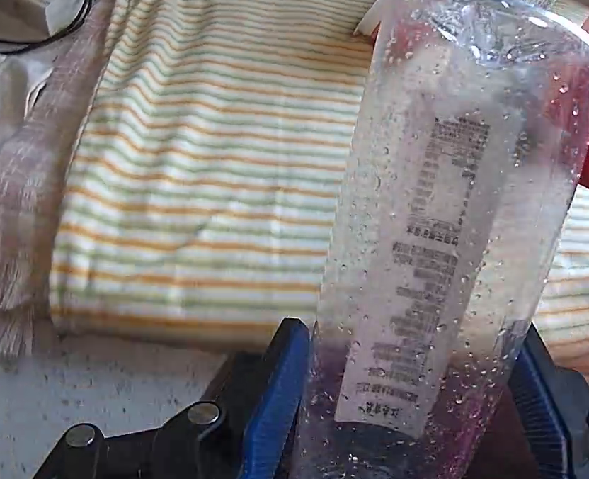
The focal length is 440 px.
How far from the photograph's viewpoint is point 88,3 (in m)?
0.28

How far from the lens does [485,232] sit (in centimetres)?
7.1

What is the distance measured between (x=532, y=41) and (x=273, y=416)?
0.281 ft

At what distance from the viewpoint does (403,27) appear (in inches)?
2.67

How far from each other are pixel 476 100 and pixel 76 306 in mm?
178

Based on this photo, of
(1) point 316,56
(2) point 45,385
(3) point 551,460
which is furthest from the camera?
(1) point 316,56

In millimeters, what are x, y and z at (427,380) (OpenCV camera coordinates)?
(26, 29, 83)

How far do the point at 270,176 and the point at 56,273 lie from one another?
4.75 inches

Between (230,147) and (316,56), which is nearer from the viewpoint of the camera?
(230,147)

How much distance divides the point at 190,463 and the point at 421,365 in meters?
0.05

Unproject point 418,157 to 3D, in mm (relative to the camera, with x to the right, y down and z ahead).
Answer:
(21, -14, 71)

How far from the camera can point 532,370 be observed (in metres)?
0.08

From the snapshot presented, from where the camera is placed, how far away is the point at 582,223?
23.8 centimetres

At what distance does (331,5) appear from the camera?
0.32m

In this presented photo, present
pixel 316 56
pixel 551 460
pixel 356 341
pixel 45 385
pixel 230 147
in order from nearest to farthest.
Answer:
1. pixel 551 460
2. pixel 356 341
3. pixel 45 385
4. pixel 230 147
5. pixel 316 56

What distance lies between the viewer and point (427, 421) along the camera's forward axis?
0.09 m

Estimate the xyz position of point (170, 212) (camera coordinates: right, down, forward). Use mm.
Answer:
(-60, -12, 206)

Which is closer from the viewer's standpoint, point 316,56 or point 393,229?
point 393,229

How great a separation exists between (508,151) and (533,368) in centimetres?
4.5

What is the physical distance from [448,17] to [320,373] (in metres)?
0.08

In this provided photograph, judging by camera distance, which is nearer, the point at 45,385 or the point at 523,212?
the point at 523,212

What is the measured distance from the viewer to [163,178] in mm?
214

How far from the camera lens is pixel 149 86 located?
24.1 cm
